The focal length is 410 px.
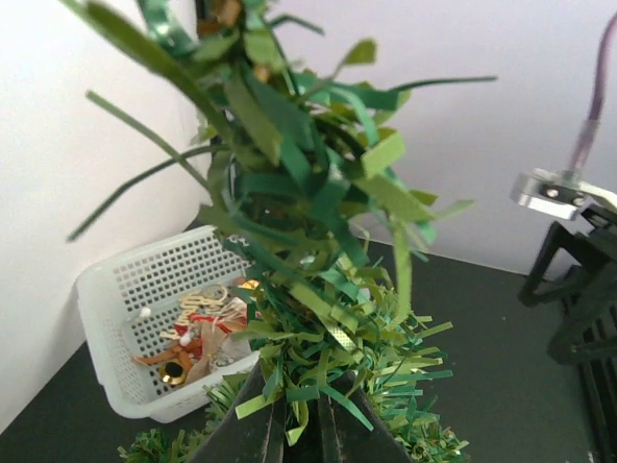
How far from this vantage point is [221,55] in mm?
72

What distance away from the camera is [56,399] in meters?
0.53

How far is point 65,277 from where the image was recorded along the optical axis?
1.769 feet

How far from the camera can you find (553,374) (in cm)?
60.1

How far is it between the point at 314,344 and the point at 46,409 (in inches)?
23.09

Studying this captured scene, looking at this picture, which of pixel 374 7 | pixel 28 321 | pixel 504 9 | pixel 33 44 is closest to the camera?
pixel 33 44

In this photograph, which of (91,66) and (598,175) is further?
(598,175)

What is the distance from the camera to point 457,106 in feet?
2.22

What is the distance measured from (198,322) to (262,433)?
578 mm

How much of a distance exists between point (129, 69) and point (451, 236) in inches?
25.42

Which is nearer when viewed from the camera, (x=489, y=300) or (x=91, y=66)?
(x=91, y=66)

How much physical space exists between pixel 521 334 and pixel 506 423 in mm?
170

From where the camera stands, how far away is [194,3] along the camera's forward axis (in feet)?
2.23

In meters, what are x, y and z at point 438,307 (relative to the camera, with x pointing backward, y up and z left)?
(-0.694, -0.128, -0.219)

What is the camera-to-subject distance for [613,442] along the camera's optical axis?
1.735 ft

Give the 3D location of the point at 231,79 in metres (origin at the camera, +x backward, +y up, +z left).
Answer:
(-0.073, 0.027, 0.014)

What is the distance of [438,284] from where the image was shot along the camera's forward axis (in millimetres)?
737

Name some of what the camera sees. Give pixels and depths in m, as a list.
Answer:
- ornaments [199, 335]: 0.586 m
